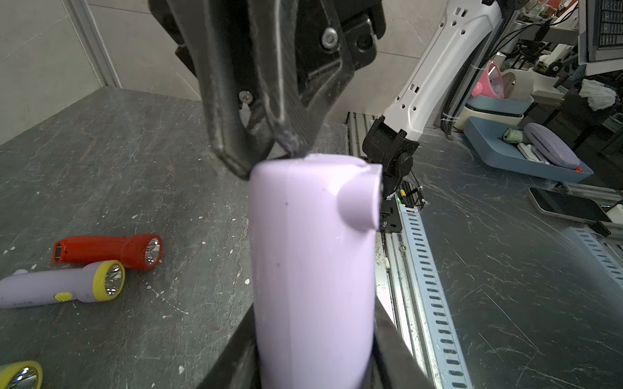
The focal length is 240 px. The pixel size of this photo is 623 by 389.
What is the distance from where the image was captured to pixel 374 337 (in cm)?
7.9

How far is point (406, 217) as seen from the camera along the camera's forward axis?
468mm

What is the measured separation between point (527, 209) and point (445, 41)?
0.424m

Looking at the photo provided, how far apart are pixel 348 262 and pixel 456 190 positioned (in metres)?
0.573

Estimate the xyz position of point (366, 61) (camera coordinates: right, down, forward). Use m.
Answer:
(0.028, -0.064, 0.116)

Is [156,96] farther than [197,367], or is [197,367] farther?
[156,96]

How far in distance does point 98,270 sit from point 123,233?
0.309 ft

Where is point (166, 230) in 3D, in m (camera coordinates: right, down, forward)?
(-0.236, 0.054, 0.398)

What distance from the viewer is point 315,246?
0.061 m

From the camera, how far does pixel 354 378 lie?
0.227 feet

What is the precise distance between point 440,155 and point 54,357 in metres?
0.765

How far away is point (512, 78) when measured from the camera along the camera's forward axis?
64.7cm

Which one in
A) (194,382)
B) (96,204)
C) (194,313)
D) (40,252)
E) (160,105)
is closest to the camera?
(194,382)

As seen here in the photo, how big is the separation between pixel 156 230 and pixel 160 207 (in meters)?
0.046

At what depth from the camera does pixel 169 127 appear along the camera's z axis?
0.575 metres

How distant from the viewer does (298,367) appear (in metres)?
0.067

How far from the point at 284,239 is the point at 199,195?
17.32 inches

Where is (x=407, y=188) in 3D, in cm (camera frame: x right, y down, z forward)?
(21.3, -1.5, 51.9)

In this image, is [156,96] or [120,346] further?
[156,96]

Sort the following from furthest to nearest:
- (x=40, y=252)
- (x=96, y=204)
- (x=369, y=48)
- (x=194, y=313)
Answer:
(x=96, y=204), (x=40, y=252), (x=194, y=313), (x=369, y=48)

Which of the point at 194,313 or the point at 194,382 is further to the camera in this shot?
the point at 194,313

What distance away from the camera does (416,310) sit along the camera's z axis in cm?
35.5

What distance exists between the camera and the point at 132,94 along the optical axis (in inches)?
25.89
